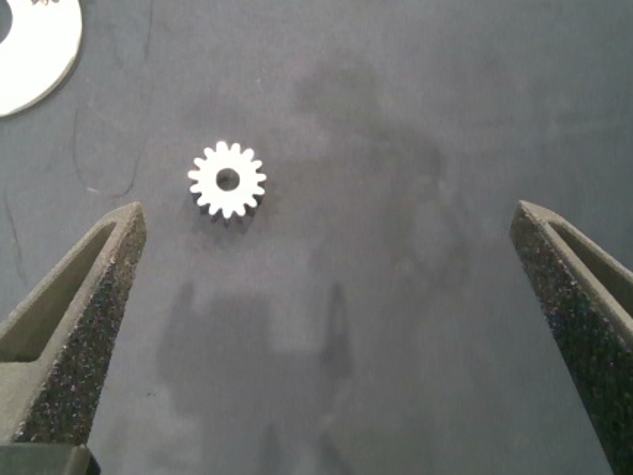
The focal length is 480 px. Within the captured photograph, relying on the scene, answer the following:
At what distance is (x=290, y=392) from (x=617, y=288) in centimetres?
25.9

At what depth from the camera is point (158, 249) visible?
1.049 ft

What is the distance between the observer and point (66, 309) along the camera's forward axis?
8.8 cm

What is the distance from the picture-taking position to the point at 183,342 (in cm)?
31.7

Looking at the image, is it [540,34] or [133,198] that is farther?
[540,34]

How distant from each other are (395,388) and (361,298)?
0.219 feet

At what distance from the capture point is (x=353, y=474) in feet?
1.07

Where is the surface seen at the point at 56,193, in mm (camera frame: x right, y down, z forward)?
(-178, -30, 312)

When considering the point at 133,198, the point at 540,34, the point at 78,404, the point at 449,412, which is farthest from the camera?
the point at 540,34

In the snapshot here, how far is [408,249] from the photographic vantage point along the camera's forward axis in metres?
0.35

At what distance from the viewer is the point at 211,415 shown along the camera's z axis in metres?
0.32

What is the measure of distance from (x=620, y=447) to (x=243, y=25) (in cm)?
34.1

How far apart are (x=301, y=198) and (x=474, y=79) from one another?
164 mm

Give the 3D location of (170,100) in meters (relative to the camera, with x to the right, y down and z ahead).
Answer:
(-0.104, -0.098, 0.331)

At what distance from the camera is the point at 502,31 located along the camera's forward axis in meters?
0.38

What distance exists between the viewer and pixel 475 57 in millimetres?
375

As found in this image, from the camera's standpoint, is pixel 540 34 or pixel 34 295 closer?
pixel 34 295

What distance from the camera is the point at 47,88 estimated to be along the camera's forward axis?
0.31 metres

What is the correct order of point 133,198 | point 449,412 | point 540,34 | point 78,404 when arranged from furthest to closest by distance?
1. point 540,34
2. point 449,412
3. point 133,198
4. point 78,404

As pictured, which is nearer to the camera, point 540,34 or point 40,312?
point 40,312

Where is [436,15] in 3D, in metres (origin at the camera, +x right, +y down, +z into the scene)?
(0.092, -0.172, 0.373)

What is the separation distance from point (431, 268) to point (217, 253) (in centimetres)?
15.5

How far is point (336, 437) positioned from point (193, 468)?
9.9cm
